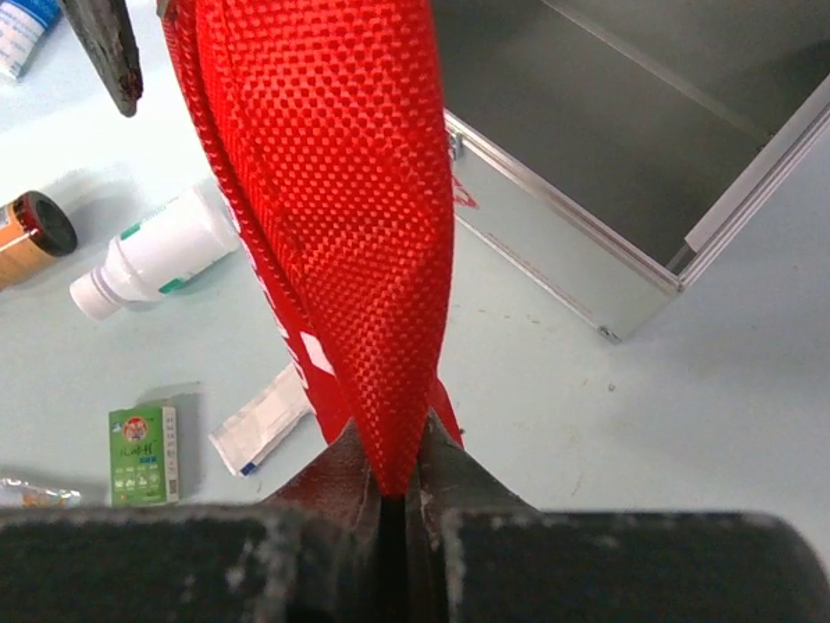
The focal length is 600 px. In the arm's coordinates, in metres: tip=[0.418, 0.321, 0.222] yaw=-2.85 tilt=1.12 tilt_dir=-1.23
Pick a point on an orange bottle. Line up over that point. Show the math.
Orange bottle: at (10, 245)
Going straight down, the gripper lands at: (396, 400)
Offset right in the image: about -0.258 m
Offset up in the image: about 0.117 m
Image right, in the arm's axes = (cos(yaw), sin(yaw)) = (cos(-2.85), sin(-2.85)) = (-0.958, -0.287)
Image up, in the arm's axes = (-sin(yaw), cos(yaw)) = (0.287, -0.958)
Move = offset right * image right + offset up * image up = -0.258 * (-0.958, -0.287) + 0.117 * (0.287, -0.958) = (0.281, -0.038) m
Target = tip + move = (0.418, 0.321) + (0.281, -0.038) = (0.699, 0.283) m
Distance to move = sqrt(0.281^2 + (-0.038)^2) = 0.284 m
Lined up before the move (within 0.02 m)? 0.284 >= 0.02, so no
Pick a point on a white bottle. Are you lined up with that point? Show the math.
White bottle: at (161, 252)
Going straight down, the gripper lands at: (396, 400)
Offset right in the image: about -0.157 m
Offset up in the image: about 0.108 m
Image right, in the arm's axes = (cos(yaw), sin(yaw)) = (cos(-2.85), sin(-2.85)) = (-0.958, -0.287)
Image up, in the arm's axes = (-sin(yaw), cos(yaw)) = (0.287, -0.958)
Move = offset right * image right + offset up * image up = -0.157 * (-0.958, -0.287) + 0.108 * (0.287, -0.958) = (0.181, -0.058) m
Target = tip + move = (0.418, 0.321) + (0.181, -0.058) = (0.599, 0.263) m
Distance to move = sqrt(0.181^2 + (-0.058)^2) = 0.190 m
Lined up (within 0.02 m)? 0.190 >= 0.02, so no
